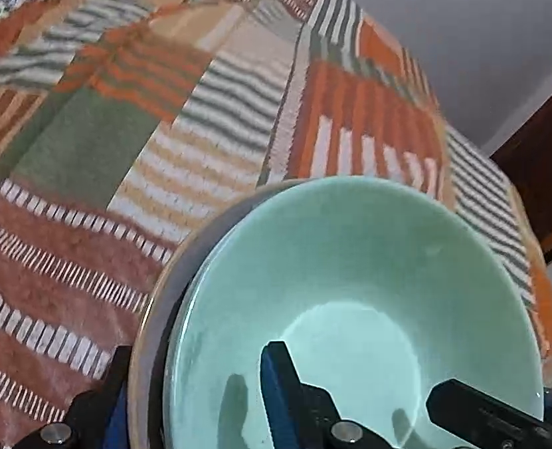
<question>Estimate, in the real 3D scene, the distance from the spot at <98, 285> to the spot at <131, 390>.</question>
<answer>~128 mm.</answer>
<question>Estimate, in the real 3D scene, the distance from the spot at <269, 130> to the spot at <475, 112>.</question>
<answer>~2217 mm.</answer>
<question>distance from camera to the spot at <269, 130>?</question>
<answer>~347 mm.</answer>
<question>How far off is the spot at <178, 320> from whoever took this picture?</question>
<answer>~96 mm.</answer>
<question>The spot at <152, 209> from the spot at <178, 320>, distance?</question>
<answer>~159 mm.</answer>
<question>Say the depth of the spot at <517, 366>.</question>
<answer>~141 mm.</answer>
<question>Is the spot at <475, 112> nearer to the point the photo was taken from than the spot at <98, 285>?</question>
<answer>No.</answer>
